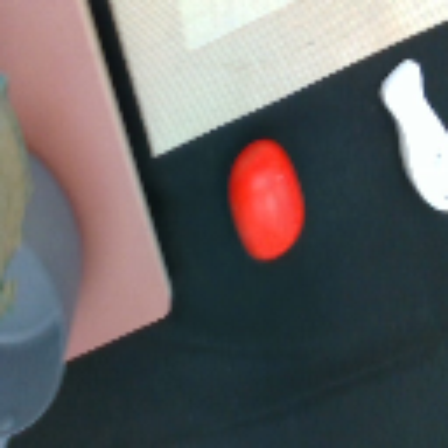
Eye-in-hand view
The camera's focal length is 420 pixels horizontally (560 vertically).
The estimated width of the tomato is 5.2 cm.
